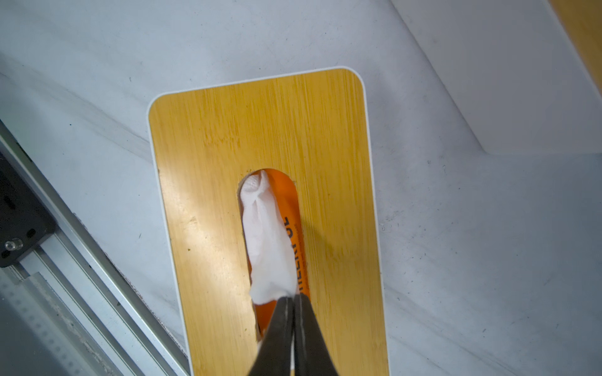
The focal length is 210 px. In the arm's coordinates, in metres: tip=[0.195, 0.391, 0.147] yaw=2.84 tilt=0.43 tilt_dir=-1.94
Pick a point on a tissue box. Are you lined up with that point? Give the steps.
Tissue box: pixel (201, 195)
Where the gripper would land: (293, 274)
Gap right in the image: about -0.055 m
Gap up in the image: about 0.045 m
Image right, in the arm's axes = (cos(yaw), sin(yaw)) = (cos(2.84), sin(2.84)) = (-0.955, 0.297)
Image up, in the arm's axes = (-sin(yaw), cos(yaw)) = (-0.297, -0.955)
Move = gap right * image right + gap up * image up = -0.055 * (-0.955, 0.297) + 0.045 * (-0.297, -0.955) = (0.039, -0.059) m
Goal = tip + move = (0.195, 0.391) + (0.039, -0.059) = (0.234, 0.332) m
Length of the move = sqrt(0.039^2 + (-0.059)^2) = 0.071 m
Lined up (within 0.02 m)? 0.071 >= 0.02, so no
